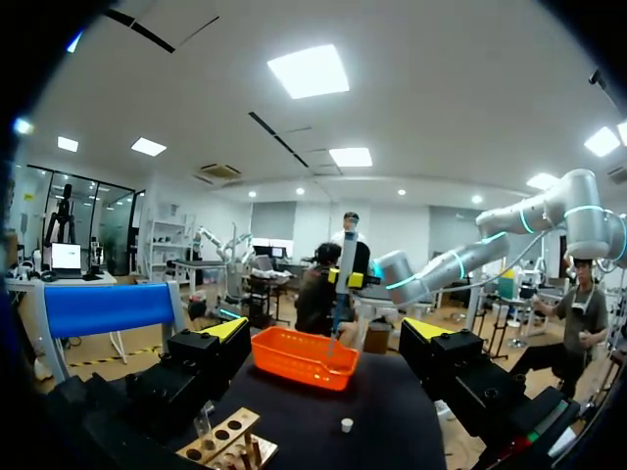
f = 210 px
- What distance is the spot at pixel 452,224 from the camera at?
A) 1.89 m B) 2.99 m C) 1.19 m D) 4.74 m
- D) 4.74 m
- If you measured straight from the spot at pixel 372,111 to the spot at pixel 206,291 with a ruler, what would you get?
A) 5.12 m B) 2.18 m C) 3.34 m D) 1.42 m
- C) 3.34 m
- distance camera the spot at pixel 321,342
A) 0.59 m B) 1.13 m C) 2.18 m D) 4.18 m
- A) 0.59 m
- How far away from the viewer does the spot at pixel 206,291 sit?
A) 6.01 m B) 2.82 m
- B) 2.82 m
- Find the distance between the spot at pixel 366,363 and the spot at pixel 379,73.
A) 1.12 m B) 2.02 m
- B) 2.02 m
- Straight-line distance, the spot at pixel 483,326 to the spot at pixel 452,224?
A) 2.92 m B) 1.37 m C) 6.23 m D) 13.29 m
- A) 2.92 m
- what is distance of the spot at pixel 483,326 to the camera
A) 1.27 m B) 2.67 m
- B) 2.67 m
